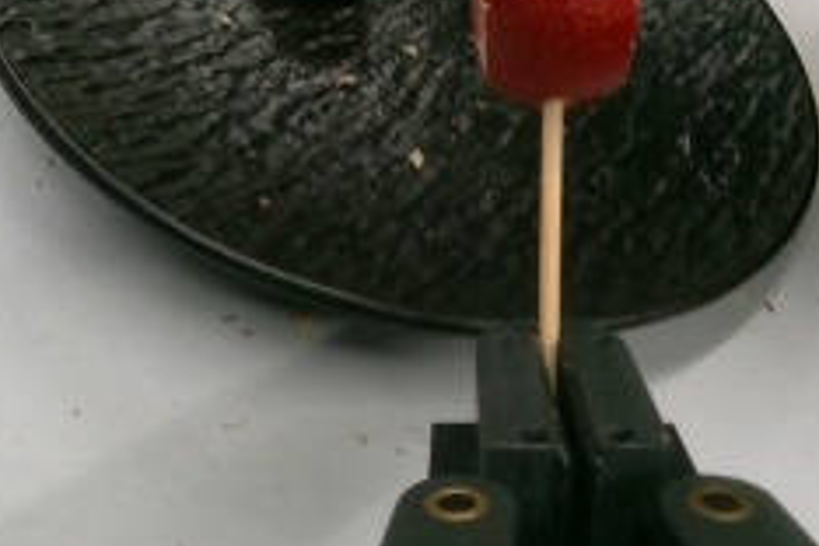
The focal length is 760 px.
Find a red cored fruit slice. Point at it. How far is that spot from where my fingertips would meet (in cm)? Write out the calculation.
Where the fingertips would meet: at (531, 390), depth ~ 11.4 cm
Red cored fruit slice: at (554, 15), depth ~ 8.4 cm
Forward = object depth - fingertip depth = 8.4 - 11.4 = -3.0 cm
Right of the fingertips ~ 0.0 cm
Down from the fingertips ~ -4.3 cm
Straight-line distance = sqrt(forward**2 + right**2 + down**2) = sqrt((-3.0)**2 + 0.0**2 + (-4.3)**2) = 5.2 cm
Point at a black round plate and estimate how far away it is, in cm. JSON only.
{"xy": [281, 117], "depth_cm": 16.6}
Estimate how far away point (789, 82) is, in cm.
21.1
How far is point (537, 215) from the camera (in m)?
0.17
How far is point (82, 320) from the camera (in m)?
0.14
